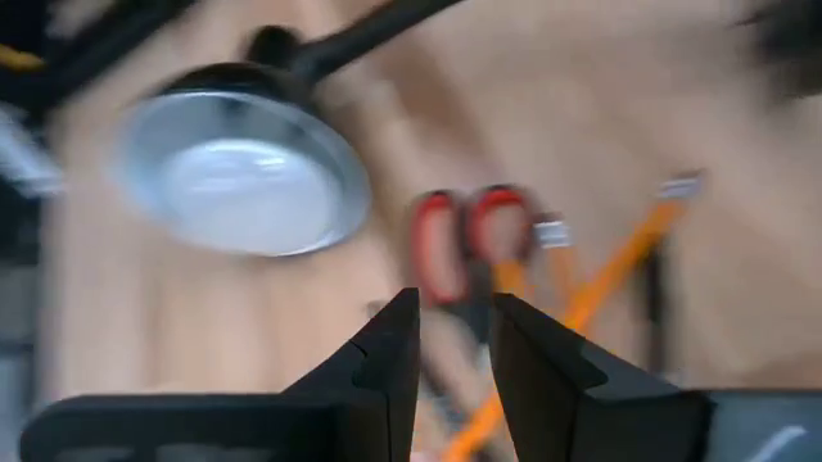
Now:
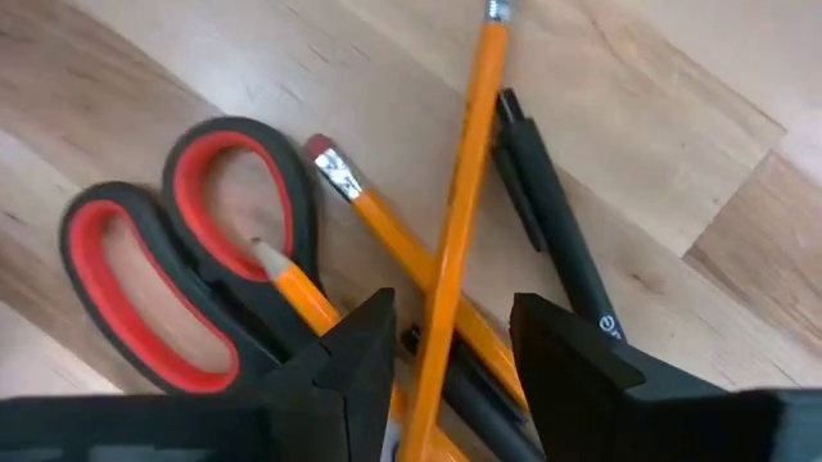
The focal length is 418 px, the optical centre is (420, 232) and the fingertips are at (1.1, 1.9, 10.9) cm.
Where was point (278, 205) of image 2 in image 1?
[519, 232]
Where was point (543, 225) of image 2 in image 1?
[656, 306]
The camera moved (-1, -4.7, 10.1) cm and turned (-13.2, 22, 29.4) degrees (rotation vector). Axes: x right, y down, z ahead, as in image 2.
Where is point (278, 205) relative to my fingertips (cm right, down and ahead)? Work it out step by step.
In image 1: (519, 232)
Lens distortion: small
Corrected for the turn = (519, 232) rotated by (13.2, -22, -29.4) degrees = (325, 129)
Parallax in y = 129 - 205 = -76 px
Pixels from centre = 129 - 232 = -103 px
Depth = (focal length × move down - pixels from centre × move ahead) / parallax = (418 × (-4.7) - (-103) × 10.1) / (-76) = (-1964.6 - (-1040.3)) / (-76) = -924.3 / (-76) = 12.2 cm
Right of the camera = (x - centre x) × depth / focal length = (278 - 420) × 12.2 / 418 = -4.1 cm
Down from the camera = (y - centre y) × depth / focal length = (205 - 232) × 12.2 / 418 = -0.8 cm
From the fingertips = (right, down, depth) - fingertips = (-4.1, -0.8, 12.2) - (1.1, 1.9, 10.9) = (-5.2, -2.7, 1.3) cm
Would the fingertips close on that exact spot? no
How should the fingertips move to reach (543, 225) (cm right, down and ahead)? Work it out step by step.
In image 1: (656, 306)
Lens distortion: small
Corrected for the turn = (656, 306) rotated by (13.2, -22, -29.4) degrees = (464, 136)
Parallax in y = 136 - 225 = -89 px
Pixels from centre = 136 - 232 = -96 px
Depth = (focal length × move down - pixels from centre × move ahead) / parallax = (418 × (-4.7) - (-96) × 10.1) / (-89) = (-1964.6 - (-969.6)) / (-89) = -995 / (-89) = 11.2 cm
Right of the camera = (x - centre x) × depth / focal length = (543 - 420) × 11.2 / 418 = 3.3 cm
Down from the camera = (y - centre y) × depth / focal length = (225 - 232) × 11.2 / 418 = -0.2 cm
From the fingertips = (right, down, depth) - fingertips = (3.3, -0.2, 11.2) - (1.1, 1.9, 10.9) = (2.2, -2.1, 0.3) cm
Would the fingertips close on that exact spot? no
